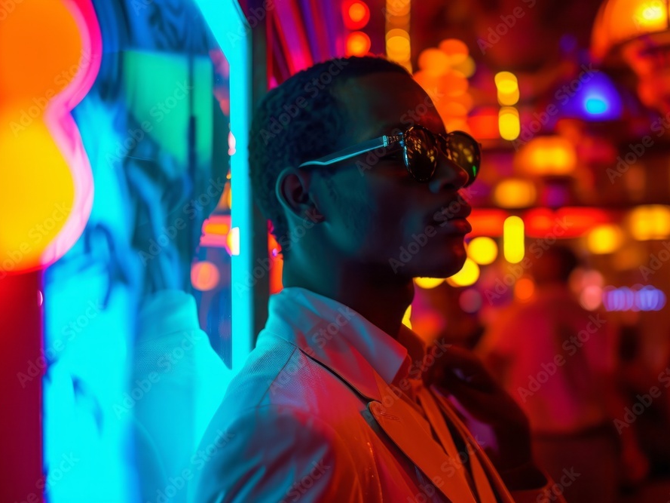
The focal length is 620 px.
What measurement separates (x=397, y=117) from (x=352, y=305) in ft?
1.40

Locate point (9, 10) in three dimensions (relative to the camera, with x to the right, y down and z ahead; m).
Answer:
(-0.52, -0.38, 0.99)

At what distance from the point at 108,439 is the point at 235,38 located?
4.27ft

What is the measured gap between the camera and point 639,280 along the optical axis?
358 inches

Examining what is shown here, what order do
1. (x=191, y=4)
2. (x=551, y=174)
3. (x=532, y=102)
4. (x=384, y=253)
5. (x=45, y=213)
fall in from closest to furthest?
(x=45, y=213) → (x=384, y=253) → (x=191, y=4) → (x=551, y=174) → (x=532, y=102)

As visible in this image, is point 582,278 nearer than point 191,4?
No

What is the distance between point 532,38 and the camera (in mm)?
6797

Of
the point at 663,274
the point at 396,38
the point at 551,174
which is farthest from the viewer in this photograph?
the point at 663,274

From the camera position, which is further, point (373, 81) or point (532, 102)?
point (532, 102)

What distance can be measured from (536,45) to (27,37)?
22.6 feet

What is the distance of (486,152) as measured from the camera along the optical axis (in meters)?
7.80

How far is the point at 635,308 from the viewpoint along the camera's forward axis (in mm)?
8851

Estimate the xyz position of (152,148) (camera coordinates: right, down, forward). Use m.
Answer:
(-0.41, -0.23, 1.41)

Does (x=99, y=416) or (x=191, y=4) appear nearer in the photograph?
(x=99, y=416)

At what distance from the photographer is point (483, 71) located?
7.40 meters

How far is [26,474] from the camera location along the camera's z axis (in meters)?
0.99

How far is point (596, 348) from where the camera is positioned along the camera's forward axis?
425 cm

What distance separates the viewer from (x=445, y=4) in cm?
534

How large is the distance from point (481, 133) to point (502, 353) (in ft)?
14.3

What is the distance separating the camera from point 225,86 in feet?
6.24

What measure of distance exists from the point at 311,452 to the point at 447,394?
2.92 feet

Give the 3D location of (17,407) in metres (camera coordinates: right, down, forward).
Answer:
(-0.50, 0.24, 0.97)

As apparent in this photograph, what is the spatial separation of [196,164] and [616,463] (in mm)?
3072
